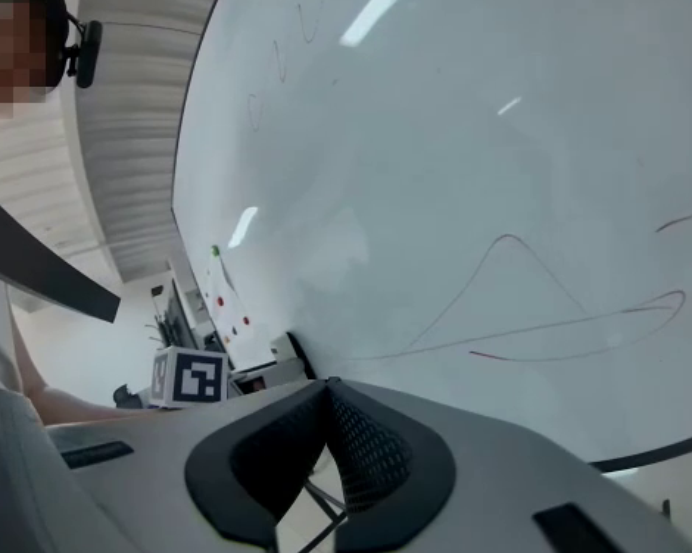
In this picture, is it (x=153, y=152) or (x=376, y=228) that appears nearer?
(x=376, y=228)

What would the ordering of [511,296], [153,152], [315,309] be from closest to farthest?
1. [511,296]
2. [315,309]
3. [153,152]

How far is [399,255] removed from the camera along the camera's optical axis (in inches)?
8.04

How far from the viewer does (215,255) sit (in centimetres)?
56.0

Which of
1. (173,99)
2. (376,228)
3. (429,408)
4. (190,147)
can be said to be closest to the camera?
(429,408)

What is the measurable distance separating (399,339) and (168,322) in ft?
8.147

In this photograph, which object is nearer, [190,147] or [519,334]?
[519,334]

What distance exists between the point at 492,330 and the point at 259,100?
40.8 centimetres

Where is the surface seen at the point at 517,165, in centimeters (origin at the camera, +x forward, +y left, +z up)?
(12.0, -11.7, 7.3)

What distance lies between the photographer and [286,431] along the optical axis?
0.237 ft

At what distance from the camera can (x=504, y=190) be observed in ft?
0.432

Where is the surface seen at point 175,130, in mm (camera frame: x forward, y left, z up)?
(1569, 1658, 1440)

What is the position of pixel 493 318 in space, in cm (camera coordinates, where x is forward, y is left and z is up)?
(16.2, -12.0, -3.5)

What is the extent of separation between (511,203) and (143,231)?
3.977m

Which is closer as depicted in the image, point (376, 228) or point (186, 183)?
point (376, 228)

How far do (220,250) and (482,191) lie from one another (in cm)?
58.3

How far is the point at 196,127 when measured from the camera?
0.459 meters

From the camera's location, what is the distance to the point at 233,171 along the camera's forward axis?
371mm

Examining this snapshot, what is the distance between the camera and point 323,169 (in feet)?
0.756

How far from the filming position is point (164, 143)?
1.614 meters

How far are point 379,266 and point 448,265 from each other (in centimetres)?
7.0

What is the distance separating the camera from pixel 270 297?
405mm

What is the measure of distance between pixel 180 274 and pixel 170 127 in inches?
110.93
